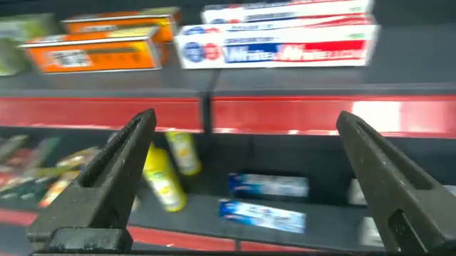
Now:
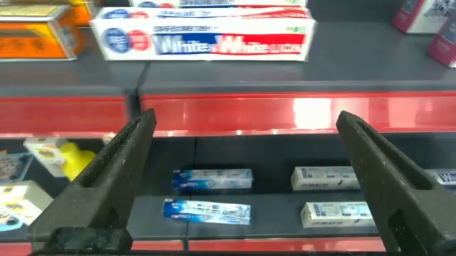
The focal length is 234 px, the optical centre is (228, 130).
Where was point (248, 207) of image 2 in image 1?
[302, 215]
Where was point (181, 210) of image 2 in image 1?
[234, 211]
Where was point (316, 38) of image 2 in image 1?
[380, 43]
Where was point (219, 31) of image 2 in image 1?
[280, 41]
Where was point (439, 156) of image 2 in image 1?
out of view
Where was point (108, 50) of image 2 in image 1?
[186, 60]
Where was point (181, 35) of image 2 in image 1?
[247, 46]
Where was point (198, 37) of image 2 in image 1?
[262, 47]
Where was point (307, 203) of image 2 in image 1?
[365, 218]
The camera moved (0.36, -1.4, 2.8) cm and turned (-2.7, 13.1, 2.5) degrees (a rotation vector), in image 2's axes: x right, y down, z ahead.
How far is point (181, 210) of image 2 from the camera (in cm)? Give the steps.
Same point in image 1: (234, 211)
Lens distortion: small
Corrected for the turn = (234, 211) rotated by (2.7, -13.1, -2.5) degrees = (184, 201)
Shift in y = 201 - 210 = -9 px, too small to triangulate
Depth ~ 55.8 cm
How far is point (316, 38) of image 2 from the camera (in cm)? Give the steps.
Same point in image 1: (380, 43)
Lens distortion: small
Corrected for the turn = (380, 43) rotated by (2.7, -13.1, -2.5) degrees = (311, 35)
Shift in x = 311 - 316 = -5 px, too small to triangulate
Depth ~ 29.6 cm
